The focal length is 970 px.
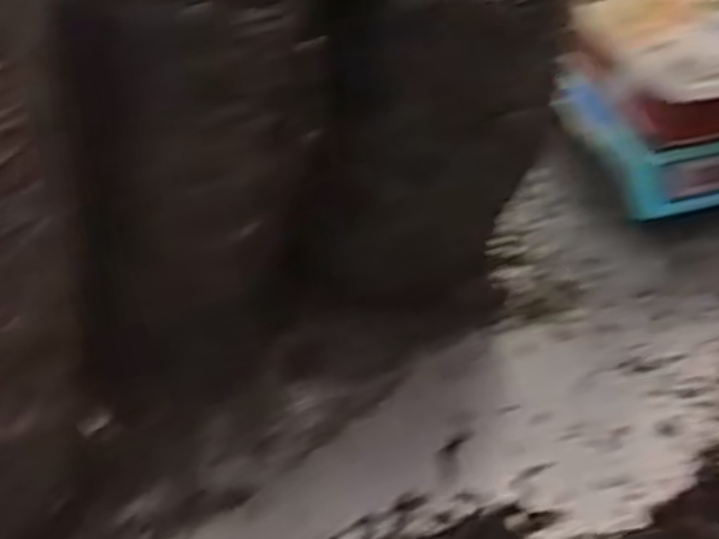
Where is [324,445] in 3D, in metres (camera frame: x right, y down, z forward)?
(-0.028, 0.138, 0.762)

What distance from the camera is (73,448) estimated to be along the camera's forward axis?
744 millimetres

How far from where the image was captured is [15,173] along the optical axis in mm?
511

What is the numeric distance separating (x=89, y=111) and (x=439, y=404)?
36.7 cm

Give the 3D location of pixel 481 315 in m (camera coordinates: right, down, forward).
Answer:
(0.110, 0.041, 0.868)

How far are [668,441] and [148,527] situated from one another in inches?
16.15

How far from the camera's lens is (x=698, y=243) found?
3.118 feet

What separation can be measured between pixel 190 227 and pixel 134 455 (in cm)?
18.1

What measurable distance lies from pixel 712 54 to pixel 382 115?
0.408 m

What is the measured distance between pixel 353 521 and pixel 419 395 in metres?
0.138

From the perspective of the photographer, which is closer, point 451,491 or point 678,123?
point 451,491

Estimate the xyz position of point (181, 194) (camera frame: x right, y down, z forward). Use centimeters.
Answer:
(-12.8, -5.5, 69.6)

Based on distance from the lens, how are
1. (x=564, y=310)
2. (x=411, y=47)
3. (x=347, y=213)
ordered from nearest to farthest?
(x=411, y=47), (x=347, y=213), (x=564, y=310)

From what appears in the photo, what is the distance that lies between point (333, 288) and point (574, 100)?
351 mm

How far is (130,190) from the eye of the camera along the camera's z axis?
69.1 cm

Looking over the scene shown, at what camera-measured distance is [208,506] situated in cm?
71.6

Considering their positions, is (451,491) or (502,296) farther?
(502,296)

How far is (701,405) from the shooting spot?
80.2 cm

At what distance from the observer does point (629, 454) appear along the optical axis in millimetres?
767

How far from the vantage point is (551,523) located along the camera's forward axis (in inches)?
28.15

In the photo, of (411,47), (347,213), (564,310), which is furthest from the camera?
(564,310)

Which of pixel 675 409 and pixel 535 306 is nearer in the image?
pixel 675 409

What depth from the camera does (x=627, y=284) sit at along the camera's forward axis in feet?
3.204
